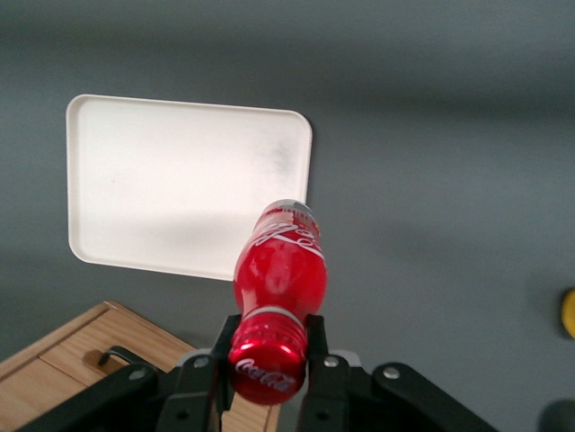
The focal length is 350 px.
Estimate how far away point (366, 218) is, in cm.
52.4
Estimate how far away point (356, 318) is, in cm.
54.6
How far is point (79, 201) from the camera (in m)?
0.56
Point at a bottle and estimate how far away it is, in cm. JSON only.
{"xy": [277, 294], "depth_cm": 15.1}
